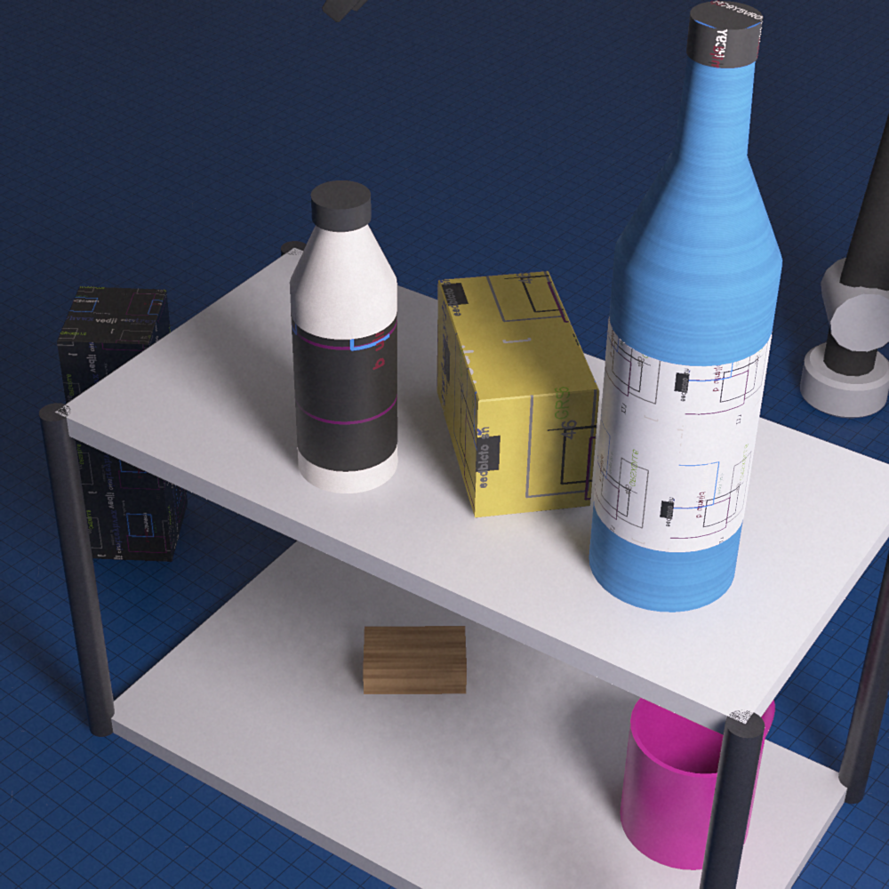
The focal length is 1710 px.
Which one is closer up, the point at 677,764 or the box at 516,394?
the box at 516,394
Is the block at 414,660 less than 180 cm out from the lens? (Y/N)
Y
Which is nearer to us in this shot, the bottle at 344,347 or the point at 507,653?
the bottle at 344,347
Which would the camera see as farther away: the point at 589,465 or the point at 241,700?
the point at 241,700
